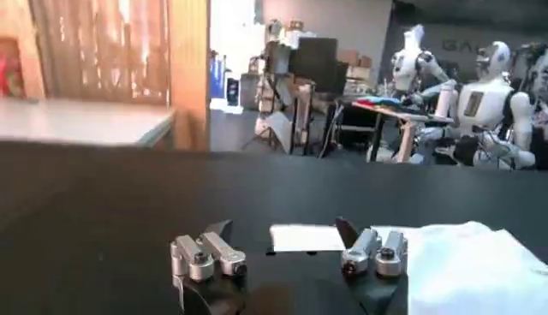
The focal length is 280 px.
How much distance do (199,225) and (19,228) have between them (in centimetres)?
19.3

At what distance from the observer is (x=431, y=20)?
20.799 ft

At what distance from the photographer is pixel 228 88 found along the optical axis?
6900mm

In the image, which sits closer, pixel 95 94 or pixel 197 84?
pixel 197 84

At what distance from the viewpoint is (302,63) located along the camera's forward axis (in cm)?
234.7

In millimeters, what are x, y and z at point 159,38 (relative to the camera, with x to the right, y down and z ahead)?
(-482, -513, 1206)

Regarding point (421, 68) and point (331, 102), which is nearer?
point (331, 102)

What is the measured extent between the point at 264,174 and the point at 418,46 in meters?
2.98

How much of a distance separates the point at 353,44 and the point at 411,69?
4494 millimetres

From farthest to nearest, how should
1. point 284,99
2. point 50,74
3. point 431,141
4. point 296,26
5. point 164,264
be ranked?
point 296,26 > point 284,99 > point 431,141 > point 50,74 > point 164,264

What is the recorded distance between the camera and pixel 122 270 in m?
0.27

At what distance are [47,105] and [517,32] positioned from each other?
8.23m

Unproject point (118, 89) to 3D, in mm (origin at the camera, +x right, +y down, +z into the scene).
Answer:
(-679, -302, 1244)

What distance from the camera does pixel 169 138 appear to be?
112.0 centimetres

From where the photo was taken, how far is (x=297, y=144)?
11.992 feet

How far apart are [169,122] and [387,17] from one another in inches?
288.50

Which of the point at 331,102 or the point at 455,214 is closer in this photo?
the point at 455,214

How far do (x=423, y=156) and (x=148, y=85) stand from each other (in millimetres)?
3061

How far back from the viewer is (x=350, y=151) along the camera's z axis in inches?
157.37

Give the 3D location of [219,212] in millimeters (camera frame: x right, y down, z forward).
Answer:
(-72, 75, 387)

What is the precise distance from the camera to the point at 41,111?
869 millimetres

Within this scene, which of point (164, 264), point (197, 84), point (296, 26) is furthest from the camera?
point (296, 26)

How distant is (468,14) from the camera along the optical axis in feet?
20.04
